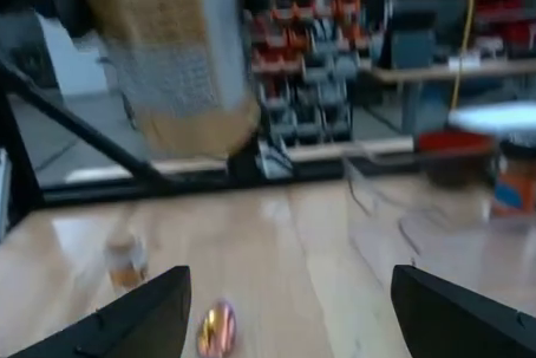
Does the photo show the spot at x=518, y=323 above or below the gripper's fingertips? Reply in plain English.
In the photo, the spot at x=518, y=323 is below the gripper's fingertips.
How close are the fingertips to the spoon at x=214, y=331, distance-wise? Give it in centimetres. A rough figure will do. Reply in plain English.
24 centimetres from the fingertips.
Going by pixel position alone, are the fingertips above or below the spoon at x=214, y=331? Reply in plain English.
The fingertips appear above the spoon at x=214, y=331 in the image.
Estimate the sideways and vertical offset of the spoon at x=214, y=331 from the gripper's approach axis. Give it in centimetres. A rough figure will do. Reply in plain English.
It's 5 centimetres to the left and 15 centimetres down in the gripper's frame.
